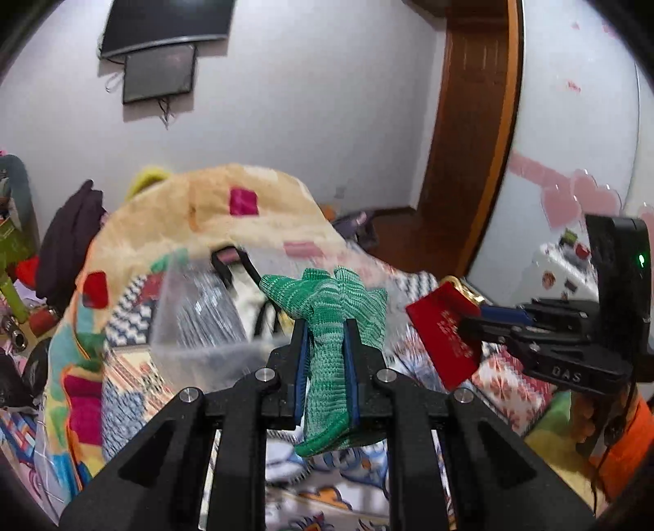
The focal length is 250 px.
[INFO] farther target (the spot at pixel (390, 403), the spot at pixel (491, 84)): The spot at pixel (491, 84)
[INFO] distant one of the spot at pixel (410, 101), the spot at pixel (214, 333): The spot at pixel (410, 101)
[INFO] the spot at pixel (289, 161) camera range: 60.3 in
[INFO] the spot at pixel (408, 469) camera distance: 1.6 in
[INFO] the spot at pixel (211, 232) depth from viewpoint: 22.1 in
